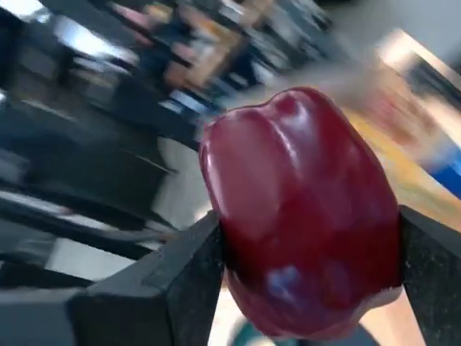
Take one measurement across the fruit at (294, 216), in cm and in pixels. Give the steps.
Physical size: about 5.4 cm
Edge pixels: (223, 234), (393, 193)
Size in the image = sqrt((393 - 223)^2 + (234 - 193)^2) = 175 px
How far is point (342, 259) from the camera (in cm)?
8.6
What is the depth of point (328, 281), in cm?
8.6
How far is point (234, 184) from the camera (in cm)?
9.2
